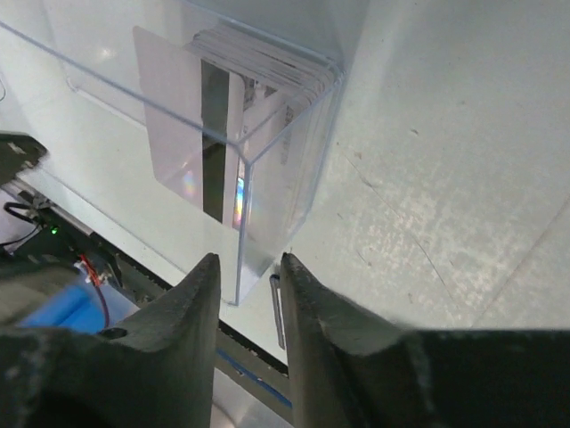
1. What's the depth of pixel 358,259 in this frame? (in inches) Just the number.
8.0
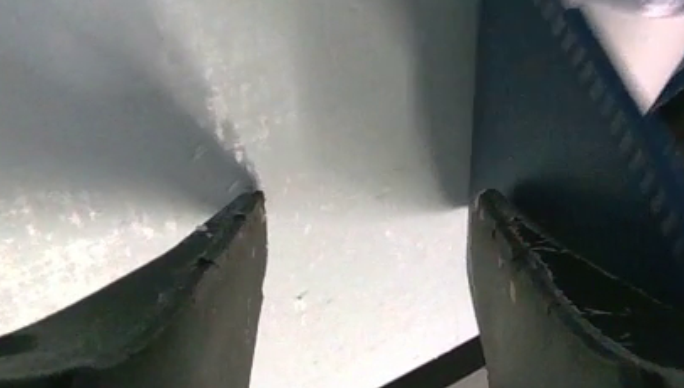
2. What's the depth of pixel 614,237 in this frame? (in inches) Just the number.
4.9
